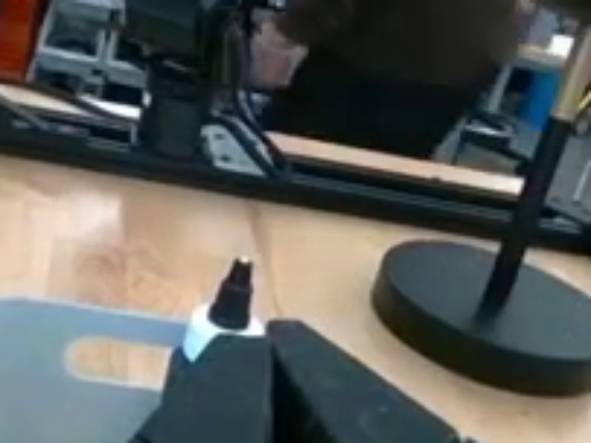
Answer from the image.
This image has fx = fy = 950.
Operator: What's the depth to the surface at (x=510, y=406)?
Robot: 54.7 cm
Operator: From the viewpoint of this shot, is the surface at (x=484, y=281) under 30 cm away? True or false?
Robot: false
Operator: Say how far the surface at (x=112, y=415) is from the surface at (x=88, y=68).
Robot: 195.7 cm
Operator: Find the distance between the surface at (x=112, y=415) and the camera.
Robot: 37.3 cm
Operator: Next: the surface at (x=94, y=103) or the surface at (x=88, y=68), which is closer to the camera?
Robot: the surface at (x=94, y=103)
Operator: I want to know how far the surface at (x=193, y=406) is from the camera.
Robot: 8.1 cm
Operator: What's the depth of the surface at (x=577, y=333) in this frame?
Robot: 59.9 cm
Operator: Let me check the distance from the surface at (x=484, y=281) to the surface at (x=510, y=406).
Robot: 10.8 cm
